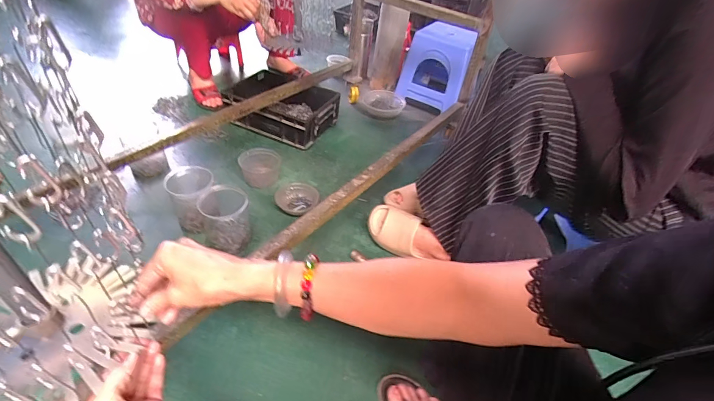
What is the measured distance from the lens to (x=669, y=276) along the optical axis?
8.29 inches

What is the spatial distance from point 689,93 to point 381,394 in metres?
0.656

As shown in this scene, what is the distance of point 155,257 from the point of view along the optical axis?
347 millimetres

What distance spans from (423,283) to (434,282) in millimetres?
11

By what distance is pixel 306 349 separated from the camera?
70.3 centimetres

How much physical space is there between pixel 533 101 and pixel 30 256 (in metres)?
0.759

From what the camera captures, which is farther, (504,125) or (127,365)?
(504,125)

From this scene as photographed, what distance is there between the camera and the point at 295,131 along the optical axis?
119.6 centimetres

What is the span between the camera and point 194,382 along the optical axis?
0.628 m

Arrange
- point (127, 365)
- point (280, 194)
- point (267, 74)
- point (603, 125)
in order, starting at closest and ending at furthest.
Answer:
point (127, 365)
point (603, 125)
point (280, 194)
point (267, 74)

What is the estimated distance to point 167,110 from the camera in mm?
1282

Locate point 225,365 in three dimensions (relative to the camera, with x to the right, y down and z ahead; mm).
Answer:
(-238, 299, 656)

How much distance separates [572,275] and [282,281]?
9.41 inches

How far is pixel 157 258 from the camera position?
347 mm

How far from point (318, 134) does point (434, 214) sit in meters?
0.622

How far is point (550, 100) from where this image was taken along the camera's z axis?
606mm

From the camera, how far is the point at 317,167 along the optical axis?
1.137 metres

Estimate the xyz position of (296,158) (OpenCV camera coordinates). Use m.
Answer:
(-0.191, -0.135, 1.154)

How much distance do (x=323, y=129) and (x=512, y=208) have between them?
0.907m

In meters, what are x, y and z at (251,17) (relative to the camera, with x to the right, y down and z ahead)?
(-0.303, -0.524, 1.038)

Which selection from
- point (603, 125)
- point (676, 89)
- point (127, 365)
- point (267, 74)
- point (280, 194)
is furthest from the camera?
point (267, 74)

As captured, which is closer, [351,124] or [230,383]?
[230,383]
